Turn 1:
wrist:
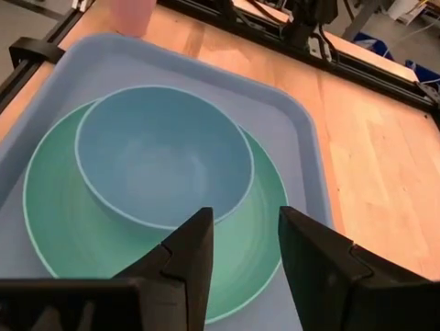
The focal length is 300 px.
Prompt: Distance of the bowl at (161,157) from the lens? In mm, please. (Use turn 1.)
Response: 314

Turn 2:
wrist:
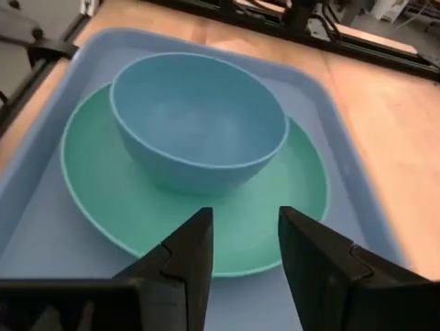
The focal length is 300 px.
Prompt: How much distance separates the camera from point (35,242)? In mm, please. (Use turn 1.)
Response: 211

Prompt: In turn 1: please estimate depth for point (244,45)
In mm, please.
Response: 555

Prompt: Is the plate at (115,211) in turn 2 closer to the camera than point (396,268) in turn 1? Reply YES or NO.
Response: NO.

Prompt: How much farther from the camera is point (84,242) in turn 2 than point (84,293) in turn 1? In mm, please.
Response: 193

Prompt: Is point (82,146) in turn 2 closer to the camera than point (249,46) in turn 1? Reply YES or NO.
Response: YES.

